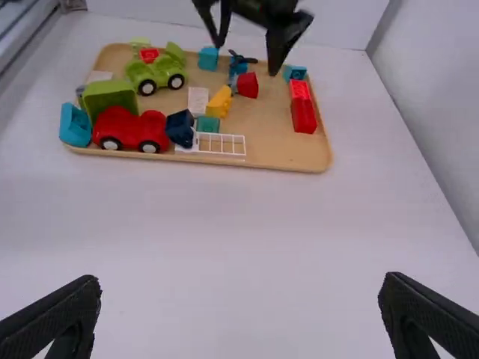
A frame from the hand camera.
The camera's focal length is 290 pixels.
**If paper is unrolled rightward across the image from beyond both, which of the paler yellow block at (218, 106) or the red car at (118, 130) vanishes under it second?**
the paler yellow block

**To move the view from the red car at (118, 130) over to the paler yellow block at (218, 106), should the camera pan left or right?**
right

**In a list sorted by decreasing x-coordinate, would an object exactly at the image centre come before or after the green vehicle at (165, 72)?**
before

